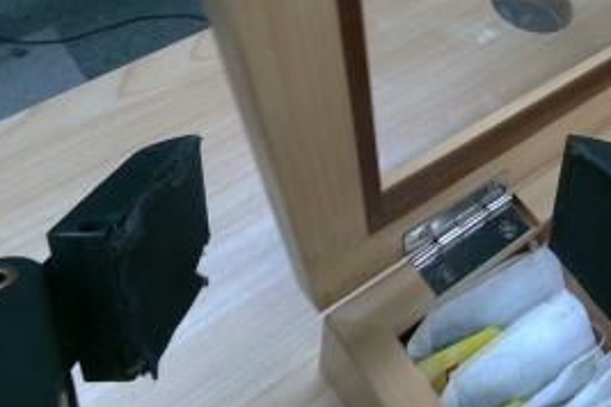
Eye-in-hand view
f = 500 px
Making a collage where they overlap and the real depth order is kept, which of the hinge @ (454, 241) or the lid goes behind?
The lid.
If a depth image from this camera shows near things brighter, would the lid appear brighter than the hinge?
No.
Imagine wiping the image blank with a sideways stroke beginning at the left border. Does the hinge vanish ahead of the centre point?
No.
Assuming grippers parked at each side edge of the image and the closer one picks things up, will the left gripper pick up the hinge?
No.
